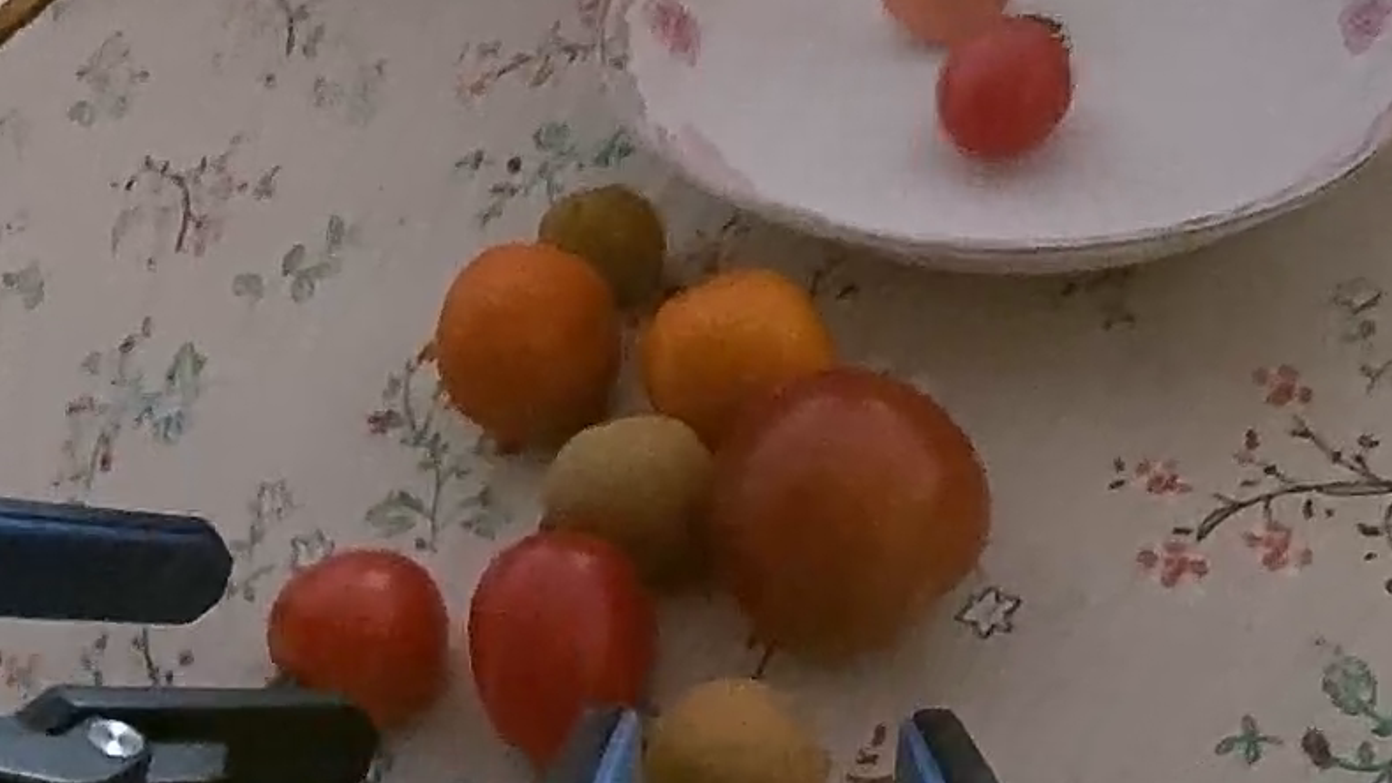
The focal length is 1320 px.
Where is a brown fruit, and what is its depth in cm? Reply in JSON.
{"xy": [844, 487], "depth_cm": 18.9}
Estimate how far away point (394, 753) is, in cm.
20.7
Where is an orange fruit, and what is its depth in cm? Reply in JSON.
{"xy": [736, 335], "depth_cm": 22.2}
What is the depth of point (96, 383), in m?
0.28
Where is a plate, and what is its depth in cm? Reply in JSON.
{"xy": [1257, 34], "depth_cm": 28.2}
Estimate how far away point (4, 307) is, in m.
0.30
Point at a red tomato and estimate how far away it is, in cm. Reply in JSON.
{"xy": [560, 614], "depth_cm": 19.1}
